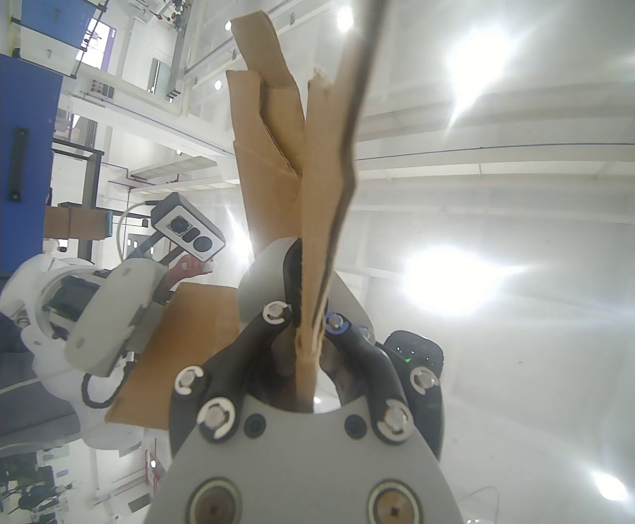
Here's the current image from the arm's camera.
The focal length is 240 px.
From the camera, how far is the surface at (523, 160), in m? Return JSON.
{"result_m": 2.792}
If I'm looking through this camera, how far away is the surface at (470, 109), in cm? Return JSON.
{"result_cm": 318.6}
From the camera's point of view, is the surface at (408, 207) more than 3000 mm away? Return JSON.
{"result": true}
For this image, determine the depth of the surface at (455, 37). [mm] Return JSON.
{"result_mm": 3066}
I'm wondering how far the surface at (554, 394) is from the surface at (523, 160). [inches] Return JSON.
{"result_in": 106.2}
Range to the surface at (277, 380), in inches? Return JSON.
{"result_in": 3.5}
